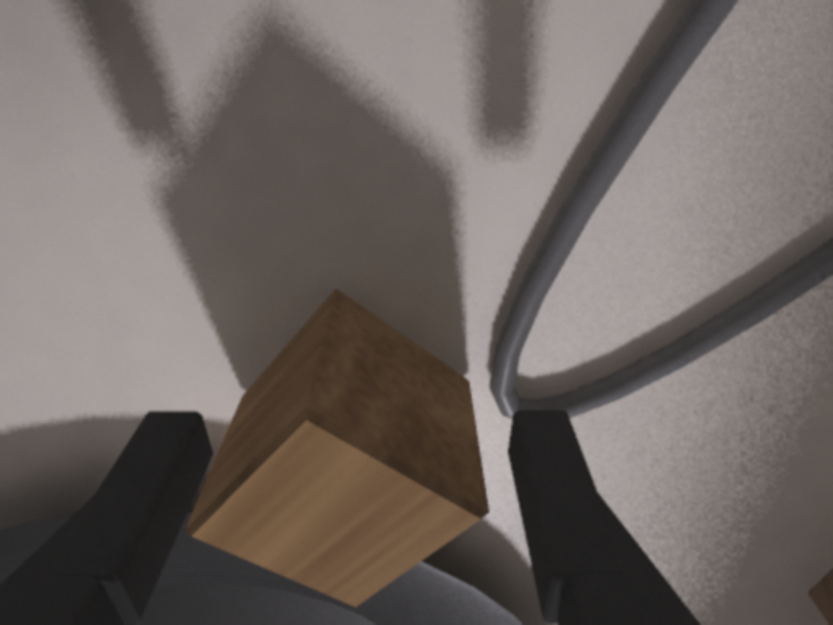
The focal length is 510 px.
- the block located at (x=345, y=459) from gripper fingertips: 0.007 metres.
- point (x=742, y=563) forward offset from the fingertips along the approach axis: 0.038 metres.
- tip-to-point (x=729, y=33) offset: Right: 0.070 metres, up: 0.065 metres, forward: 0.037 metres.
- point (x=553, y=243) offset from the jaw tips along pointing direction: 0.031 metres.
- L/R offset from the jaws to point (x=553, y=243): Right: 0.041 metres.
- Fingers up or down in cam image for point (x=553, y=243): Up.
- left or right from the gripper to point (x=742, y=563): Right.
